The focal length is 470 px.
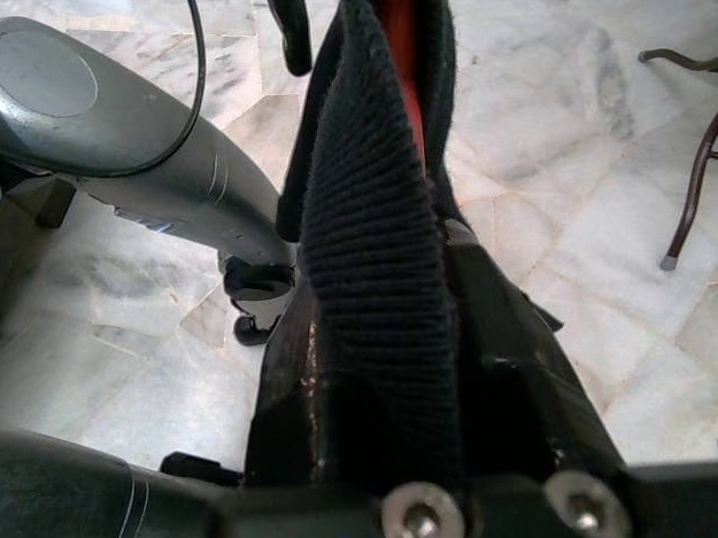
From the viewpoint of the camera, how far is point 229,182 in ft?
1.165

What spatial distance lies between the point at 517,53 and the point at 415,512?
4.406 feet

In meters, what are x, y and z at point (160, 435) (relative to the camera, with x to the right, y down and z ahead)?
(-0.346, 0.290, 0.807)

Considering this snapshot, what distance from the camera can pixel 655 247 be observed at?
0.964 metres

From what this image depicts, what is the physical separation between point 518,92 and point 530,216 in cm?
35.8

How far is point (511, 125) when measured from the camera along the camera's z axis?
1.091 meters

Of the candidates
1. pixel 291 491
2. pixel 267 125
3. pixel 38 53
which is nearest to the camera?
pixel 291 491

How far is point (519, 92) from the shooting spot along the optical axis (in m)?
1.136

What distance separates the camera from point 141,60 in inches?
44.15

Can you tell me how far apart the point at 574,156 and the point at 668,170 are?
213 millimetres

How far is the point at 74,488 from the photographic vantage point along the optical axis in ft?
0.883

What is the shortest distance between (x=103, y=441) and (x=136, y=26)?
99.6 centimetres

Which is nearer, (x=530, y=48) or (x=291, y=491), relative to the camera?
(x=291, y=491)

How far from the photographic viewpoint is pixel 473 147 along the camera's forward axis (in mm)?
1063

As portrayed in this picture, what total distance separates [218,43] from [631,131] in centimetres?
103.7

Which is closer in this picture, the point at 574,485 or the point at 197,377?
the point at 574,485

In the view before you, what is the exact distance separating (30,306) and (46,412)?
21.1cm

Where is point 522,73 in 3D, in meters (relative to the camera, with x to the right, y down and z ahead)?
(0.416, -0.498, 1.162)

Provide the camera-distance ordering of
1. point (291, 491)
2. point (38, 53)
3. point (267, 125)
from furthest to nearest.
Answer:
point (267, 125) → point (38, 53) → point (291, 491)

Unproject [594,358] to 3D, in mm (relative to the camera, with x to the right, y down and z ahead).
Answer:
(447, 170, 872)

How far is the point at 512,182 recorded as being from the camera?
3.362 ft

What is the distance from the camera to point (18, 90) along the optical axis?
0.810 feet

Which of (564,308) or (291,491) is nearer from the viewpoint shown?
(291,491)
